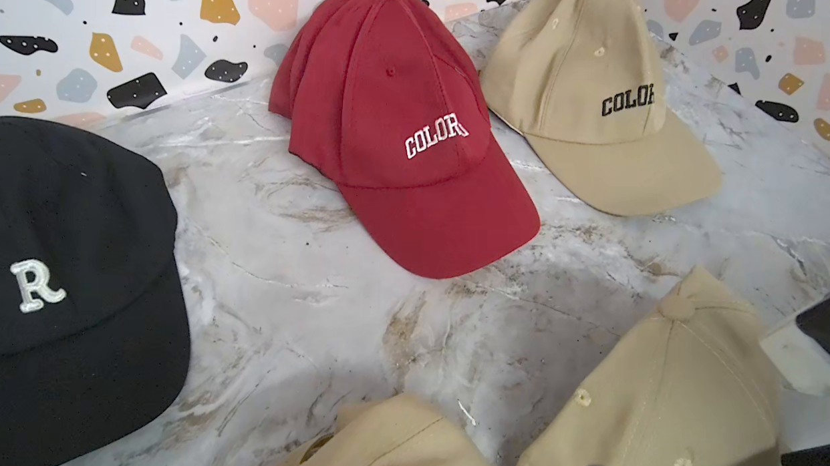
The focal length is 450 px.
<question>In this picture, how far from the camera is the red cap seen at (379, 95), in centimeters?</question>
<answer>36.9 cm</answer>
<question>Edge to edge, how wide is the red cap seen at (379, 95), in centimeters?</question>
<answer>16.7 cm</answer>
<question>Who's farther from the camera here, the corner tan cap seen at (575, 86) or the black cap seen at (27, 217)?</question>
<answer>The corner tan cap</answer>
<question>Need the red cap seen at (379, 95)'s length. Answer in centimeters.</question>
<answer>26.2 cm</answer>
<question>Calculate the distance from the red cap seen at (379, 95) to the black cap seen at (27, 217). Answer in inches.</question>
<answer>10.4 in</answer>
